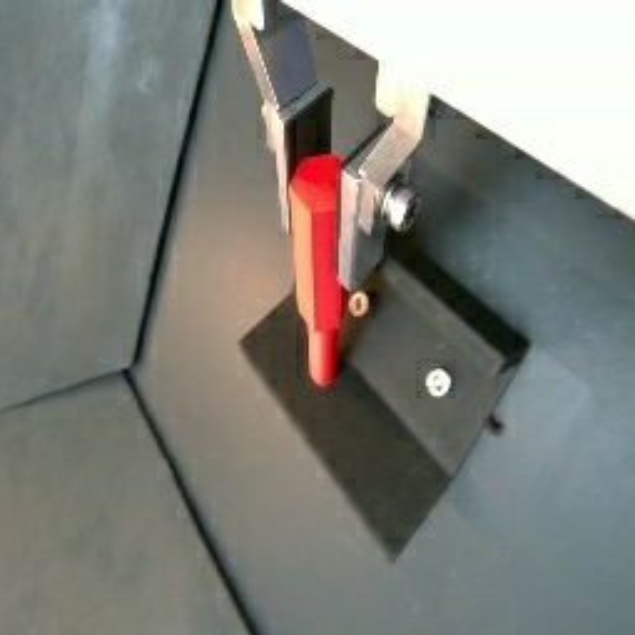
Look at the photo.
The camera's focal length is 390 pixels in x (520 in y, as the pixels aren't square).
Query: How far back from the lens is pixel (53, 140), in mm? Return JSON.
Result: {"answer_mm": 304}
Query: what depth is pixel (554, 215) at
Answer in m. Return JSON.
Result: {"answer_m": 0.159}
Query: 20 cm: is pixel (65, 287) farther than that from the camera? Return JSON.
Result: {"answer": true}
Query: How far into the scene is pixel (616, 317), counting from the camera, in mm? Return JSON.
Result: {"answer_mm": 148}
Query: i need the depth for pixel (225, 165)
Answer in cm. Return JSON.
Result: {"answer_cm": 28.5}
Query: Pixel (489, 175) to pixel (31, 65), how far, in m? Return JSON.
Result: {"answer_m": 0.329}
